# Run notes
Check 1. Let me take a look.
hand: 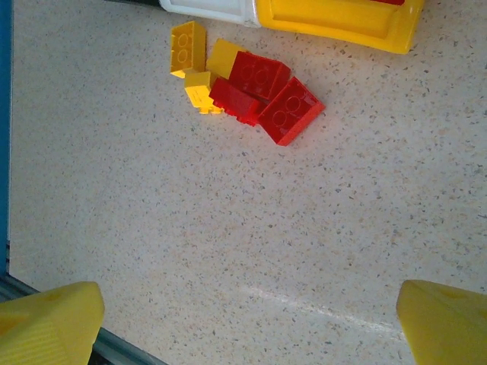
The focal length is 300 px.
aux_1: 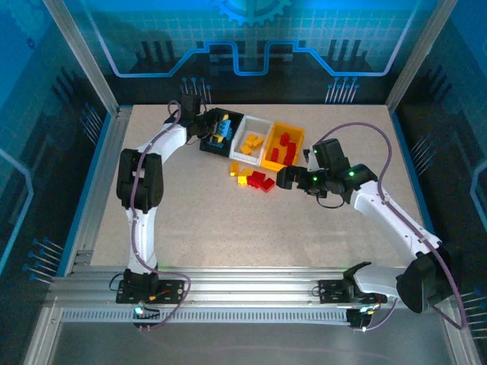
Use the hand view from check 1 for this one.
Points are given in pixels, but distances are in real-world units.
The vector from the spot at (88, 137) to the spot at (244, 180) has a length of 27 cm.
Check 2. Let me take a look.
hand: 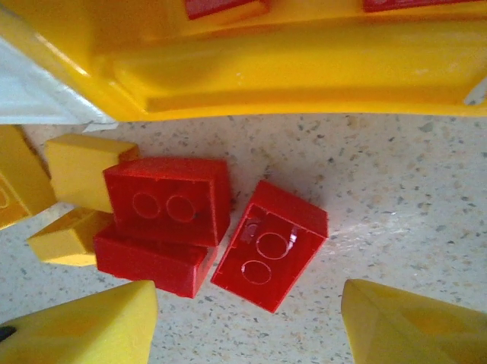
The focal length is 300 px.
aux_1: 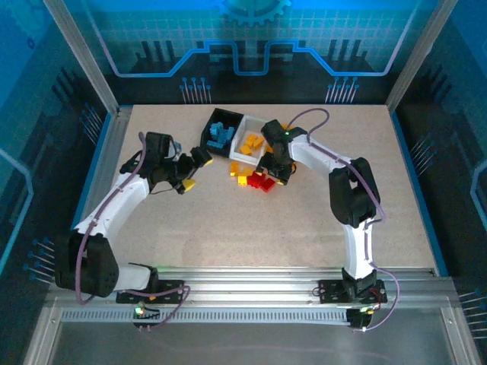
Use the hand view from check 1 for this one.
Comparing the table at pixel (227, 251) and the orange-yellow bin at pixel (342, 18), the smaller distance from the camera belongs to the orange-yellow bin.
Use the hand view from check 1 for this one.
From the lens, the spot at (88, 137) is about 43 cm away.
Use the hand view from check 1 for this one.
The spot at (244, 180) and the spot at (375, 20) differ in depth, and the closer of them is the spot at (375, 20).
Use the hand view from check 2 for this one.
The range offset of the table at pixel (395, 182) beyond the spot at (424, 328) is 5 cm.
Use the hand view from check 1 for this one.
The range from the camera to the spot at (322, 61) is 25 cm.
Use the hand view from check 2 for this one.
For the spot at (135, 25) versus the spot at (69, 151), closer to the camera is the spot at (135, 25).
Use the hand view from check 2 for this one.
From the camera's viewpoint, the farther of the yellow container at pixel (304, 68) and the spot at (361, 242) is the spot at (361, 242).
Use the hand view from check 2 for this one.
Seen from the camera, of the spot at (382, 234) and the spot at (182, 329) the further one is the spot at (182, 329).
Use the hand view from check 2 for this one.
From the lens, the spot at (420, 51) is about 6 cm away.
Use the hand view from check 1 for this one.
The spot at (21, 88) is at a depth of 54 cm.
